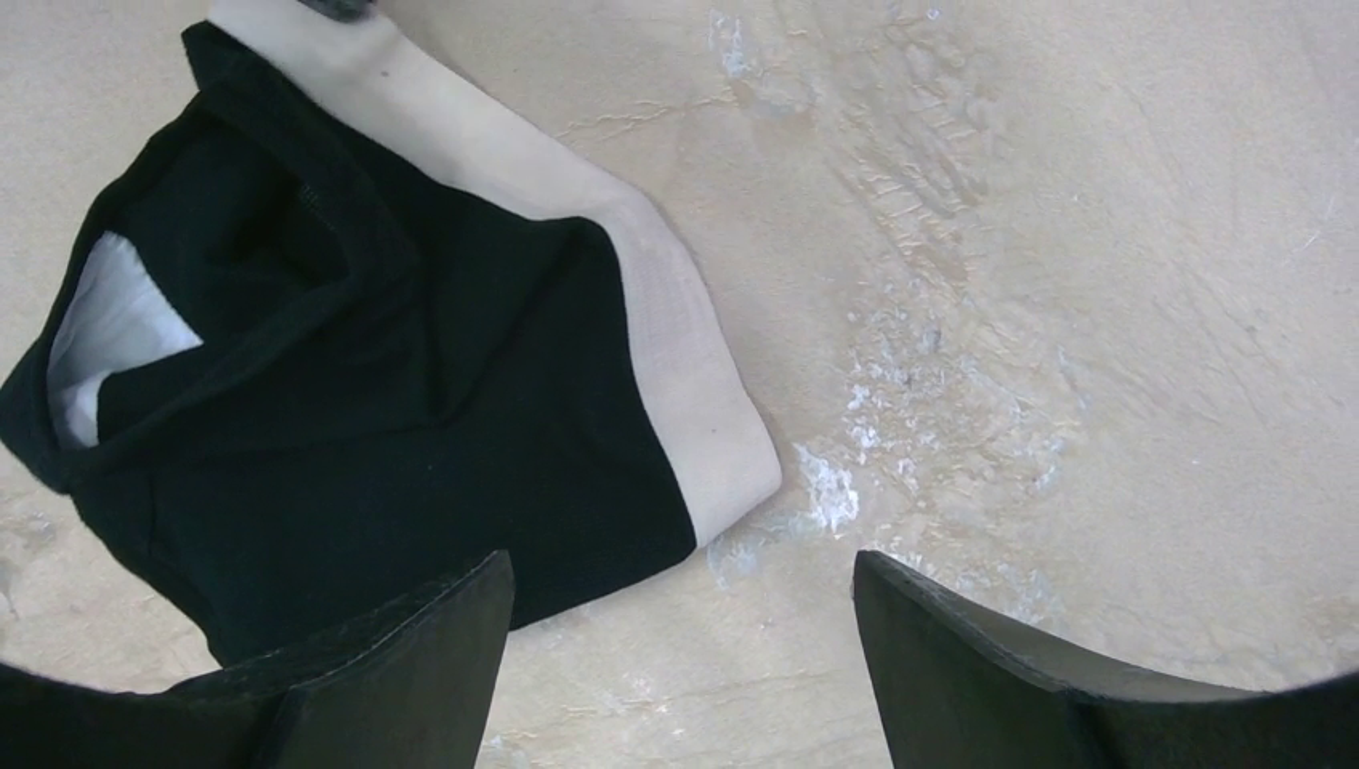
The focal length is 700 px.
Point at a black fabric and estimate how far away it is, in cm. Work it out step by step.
Pixel: (393, 428)
Edge pixels: (69, 267), (657, 571)
Apparent size = sqrt((657 - 69)**2 + (571 - 267)**2) = 662 px
True size ~ 21.9 cm
Distance = focal length * true size / apparent size = 700 * 21.9 / 662 = 23.2 cm
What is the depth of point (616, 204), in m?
0.245
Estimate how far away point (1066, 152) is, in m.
0.242
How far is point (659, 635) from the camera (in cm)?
25.0
